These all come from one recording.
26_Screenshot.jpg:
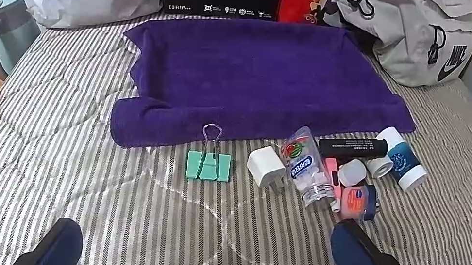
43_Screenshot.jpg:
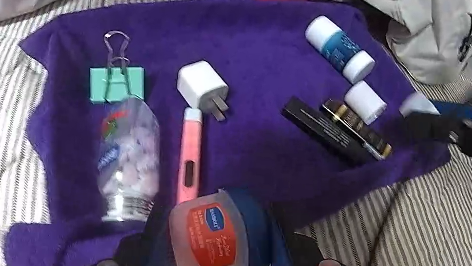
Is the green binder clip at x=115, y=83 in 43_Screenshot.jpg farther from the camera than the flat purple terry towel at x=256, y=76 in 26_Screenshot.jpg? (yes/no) No
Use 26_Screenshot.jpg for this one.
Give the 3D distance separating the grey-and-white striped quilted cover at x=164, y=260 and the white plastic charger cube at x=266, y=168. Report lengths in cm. 12.3 centimetres
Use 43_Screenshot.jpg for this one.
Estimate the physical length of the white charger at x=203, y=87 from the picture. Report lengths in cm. 4.5 centimetres
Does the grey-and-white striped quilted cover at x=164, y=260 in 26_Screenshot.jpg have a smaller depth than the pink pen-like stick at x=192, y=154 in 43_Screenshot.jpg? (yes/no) No
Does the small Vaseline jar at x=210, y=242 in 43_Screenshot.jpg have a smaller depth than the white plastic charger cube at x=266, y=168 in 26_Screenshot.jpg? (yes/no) Yes
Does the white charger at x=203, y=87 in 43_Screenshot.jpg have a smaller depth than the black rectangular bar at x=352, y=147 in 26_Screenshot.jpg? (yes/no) Yes
